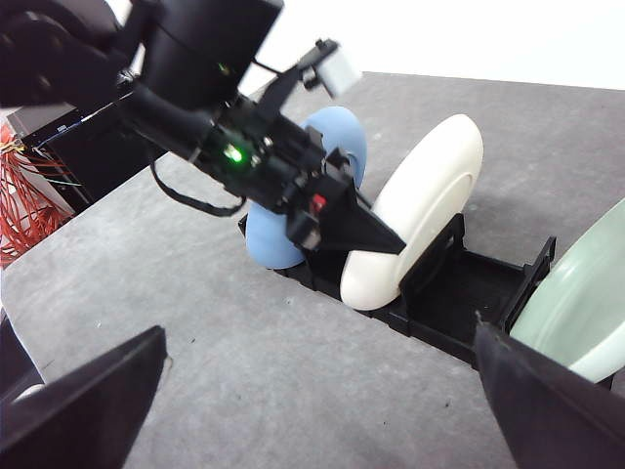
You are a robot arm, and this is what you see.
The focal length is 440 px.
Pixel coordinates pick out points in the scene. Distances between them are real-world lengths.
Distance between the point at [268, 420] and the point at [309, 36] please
83.3 centimetres

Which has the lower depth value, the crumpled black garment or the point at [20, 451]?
I can't find the crumpled black garment in this picture.

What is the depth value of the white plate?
33.8 centimetres

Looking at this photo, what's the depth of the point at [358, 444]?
38.0 centimetres

